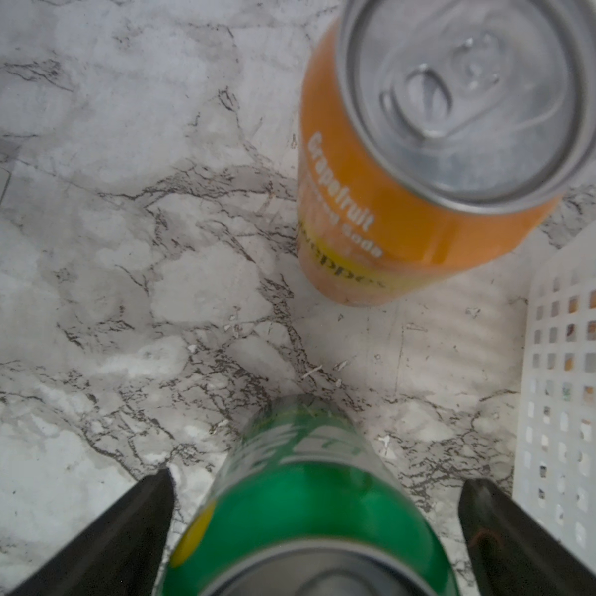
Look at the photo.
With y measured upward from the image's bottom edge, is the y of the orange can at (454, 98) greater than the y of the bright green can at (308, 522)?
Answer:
yes
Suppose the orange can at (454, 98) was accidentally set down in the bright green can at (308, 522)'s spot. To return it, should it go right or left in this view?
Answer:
right
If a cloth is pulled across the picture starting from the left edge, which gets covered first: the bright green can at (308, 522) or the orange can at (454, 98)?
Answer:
the bright green can
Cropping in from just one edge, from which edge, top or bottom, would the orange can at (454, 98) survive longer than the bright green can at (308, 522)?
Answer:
bottom
